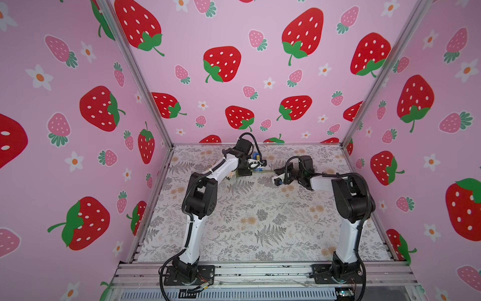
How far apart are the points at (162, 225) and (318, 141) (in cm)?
108.4
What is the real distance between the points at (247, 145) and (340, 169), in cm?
63.2
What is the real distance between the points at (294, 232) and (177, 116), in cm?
91.8
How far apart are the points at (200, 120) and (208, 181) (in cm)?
65.7
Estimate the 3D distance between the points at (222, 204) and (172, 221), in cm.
25.5
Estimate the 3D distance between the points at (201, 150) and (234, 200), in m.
0.437
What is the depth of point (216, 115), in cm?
110.1
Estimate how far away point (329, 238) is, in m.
0.847
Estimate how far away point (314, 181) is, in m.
0.755
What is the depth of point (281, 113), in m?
1.087
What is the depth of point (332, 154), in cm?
118.1
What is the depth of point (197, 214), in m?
0.599
